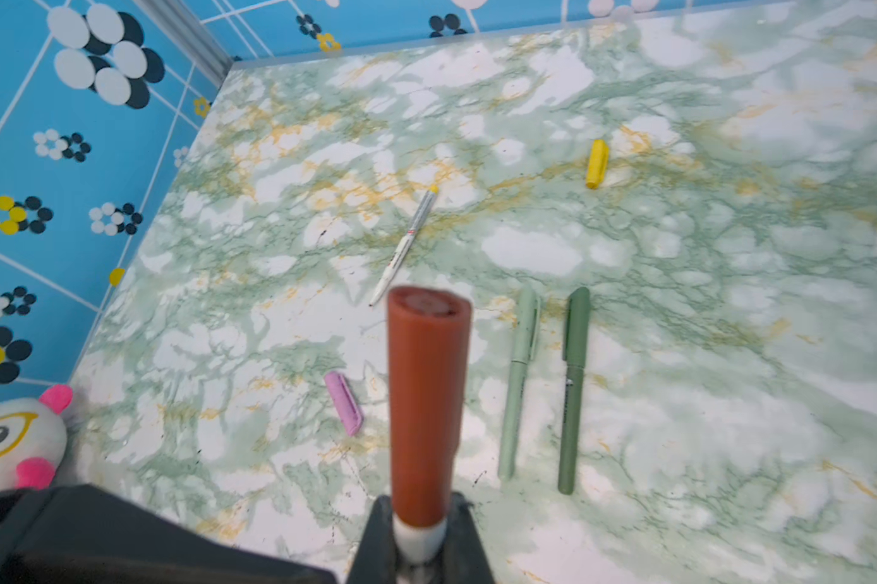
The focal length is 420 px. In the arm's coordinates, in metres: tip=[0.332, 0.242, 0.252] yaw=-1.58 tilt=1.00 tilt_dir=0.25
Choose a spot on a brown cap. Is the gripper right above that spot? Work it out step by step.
Brown cap: pixel (423, 414)
Spot straight below the gripper: (539, 513)
Gap right in the image ≈ 0.018 m, after correcting for the viewing angle (in raw pixels, the point is left of the landing spot)
Gap up in the image ≈ 0.013 m
Image right, in the arm's axes = (cos(yaw), sin(yaw)) = (cos(-1.58), sin(-1.58)) = (-0.009, -1.000)
Image up, in the arm's axes = (-sin(yaw), cos(yaw)) = (1.000, -0.009)
Move = gap right × image right + gap up × image up = 0.018 × (-0.009, -1.000) + 0.013 × (1.000, -0.009) = (0.013, -0.018) m
Goal = tip + move = (0.332, 0.242) + (0.013, -0.018) = (0.345, 0.224) m
Distance to move = √(0.013² + (-0.018)²) = 0.022 m
Lined up (within 0.02 m)? 0.022 ≥ 0.02, so no
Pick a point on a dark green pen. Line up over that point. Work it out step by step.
Dark green pen: pixel (572, 389)
Spot straight below the gripper: (539, 513)
Gap right in the image ≈ 0.036 m
Gap up in the image ≈ 0.073 m
Image right, in the arm's axes = (cos(yaw), sin(yaw)) = (cos(-1.58), sin(-1.58)) = (-0.009, -1.000)
Image up, in the arm's axes = (-sin(yaw), cos(yaw)) = (1.000, -0.009)
Move = gap right × image right + gap up × image up = 0.036 × (-0.009, -1.000) + 0.073 × (1.000, -0.009) = (0.073, -0.037) m
Goal = tip + move = (0.332, 0.242) + (0.073, -0.037) = (0.405, 0.205) m
Distance to move = √(0.073² + (-0.037)²) = 0.082 m
Already lined up (within 0.02 m)? 0.082 ≥ 0.02, so no
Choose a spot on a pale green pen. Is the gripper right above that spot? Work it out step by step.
Pale green pen: pixel (518, 379)
Spot straight below the gripper: (539, 513)
Gap right in the image ≈ -0.001 m
Gap up in the image ≈ 0.084 m
Image right, in the arm's axes = (cos(yaw), sin(yaw)) = (cos(-1.58), sin(-1.58)) = (-0.009, -1.000)
Image up, in the arm's axes = (-sin(yaw), cos(yaw)) = (1.000, -0.009)
Move = gap right × image right + gap up × image up = -0.001 × (-0.009, -1.000) + 0.084 × (1.000, -0.009) = (0.084, 0.000) m
Goal = tip + move = (0.332, 0.242) + (0.084, 0.000) = (0.416, 0.242) m
Distance to move = √(0.084² + 0.000²) = 0.084 m
Lined up (within 0.02 m)? 0.084 ≥ 0.02, so no
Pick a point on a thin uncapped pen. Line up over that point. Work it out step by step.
Thin uncapped pen: pixel (404, 247)
Spot straight below the gripper: (539, 513)
Gap right in the image ≈ -0.093 m
Gap up in the image ≈ 0.217 m
Image right, in the arm's axes = (cos(yaw), sin(yaw)) = (cos(-1.58), sin(-1.58)) = (-0.009, -1.000)
Image up, in the arm's axes = (-sin(yaw), cos(yaw)) = (1.000, -0.009)
Move = gap right × image right + gap up × image up = -0.093 × (-0.009, -1.000) + 0.217 × (1.000, -0.009) = (0.218, 0.091) m
Goal = tip + move = (0.332, 0.242) + (0.218, 0.091) = (0.550, 0.333) m
Distance to move = √(0.218² + 0.091²) = 0.236 m
Already lined up (within 0.02 m)? 0.236 ≥ 0.02, so no
